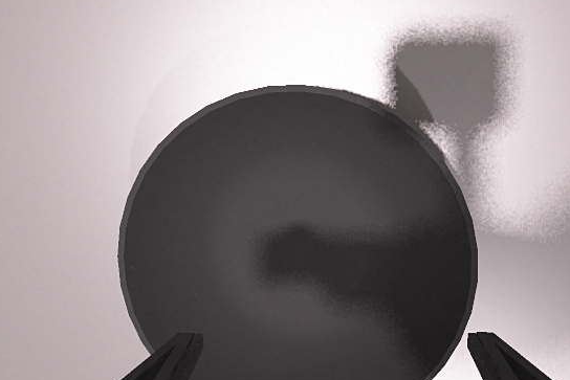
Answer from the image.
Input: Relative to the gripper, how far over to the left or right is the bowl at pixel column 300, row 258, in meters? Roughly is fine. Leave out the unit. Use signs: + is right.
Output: -0.02
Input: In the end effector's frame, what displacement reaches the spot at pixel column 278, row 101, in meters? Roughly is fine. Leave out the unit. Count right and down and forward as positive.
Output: (-0.03, -0.05, +0.13)
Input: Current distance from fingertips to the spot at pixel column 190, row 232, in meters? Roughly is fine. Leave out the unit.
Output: 0.17
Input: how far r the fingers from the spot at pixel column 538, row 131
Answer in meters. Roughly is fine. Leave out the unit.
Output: 0.19
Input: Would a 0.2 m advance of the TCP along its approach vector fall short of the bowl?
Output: no
